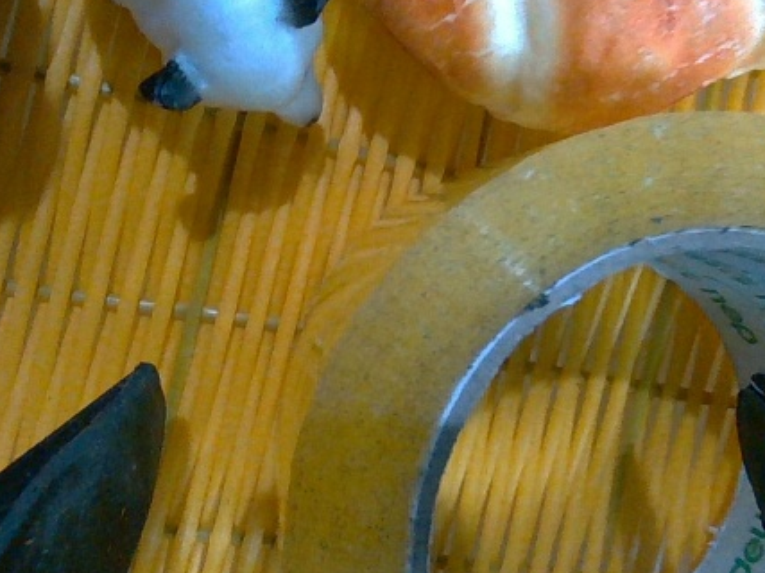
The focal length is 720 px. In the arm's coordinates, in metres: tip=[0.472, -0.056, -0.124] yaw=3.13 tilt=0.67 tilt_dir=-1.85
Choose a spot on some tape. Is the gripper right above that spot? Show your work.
Tape: pixel (382, 394)
Spot straight below the gripper: (441, 394)
Offset right in the picture ≈ -0.013 m
Offset up in the picture ≈ 0.002 m
Picture right, in the arm's axes = (cos(yaw), sin(yaw)) = (cos(3.13), sin(3.13)) = (-1.000, 0.012)
Picture up, in the arm's axes = (-sin(yaw), cos(yaw)) = (-0.012, -1.000)
Move = offset right * picture right + offset up * picture up = -0.013 * (-1.000, 0.012) + 0.002 * (-0.012, -1.000) = (0.013, -0.002) m
Target = tip + move = (0.472, -0.056) + (0.013, -0.002) = (0.485, -0.058) m
Length of the move = sqrt(0.013^2 + (-0.002)^2) = 0.013 m
Lined up (within 0.02 m)? 0.013 < 0.02, so yes
